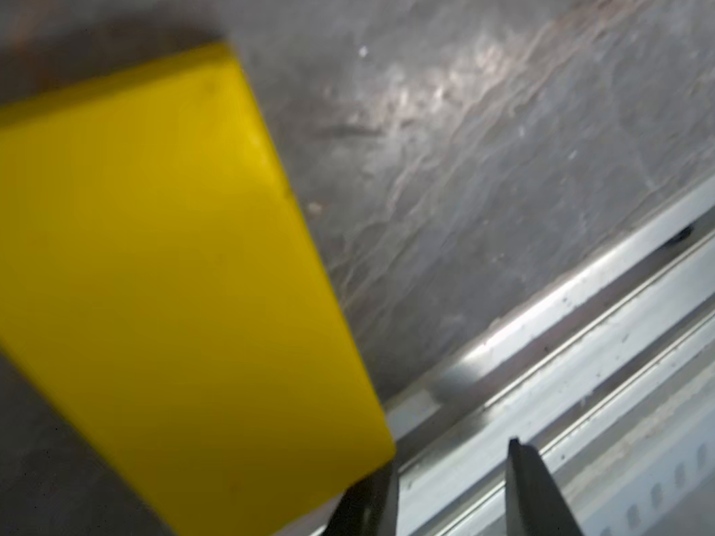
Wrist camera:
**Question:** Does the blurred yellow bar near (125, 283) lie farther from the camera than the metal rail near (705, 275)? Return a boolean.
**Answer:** False

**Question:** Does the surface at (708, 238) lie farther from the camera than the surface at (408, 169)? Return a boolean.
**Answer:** True

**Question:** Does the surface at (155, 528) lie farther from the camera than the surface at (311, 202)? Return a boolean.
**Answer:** True

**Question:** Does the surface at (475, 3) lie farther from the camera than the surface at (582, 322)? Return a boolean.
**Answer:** False

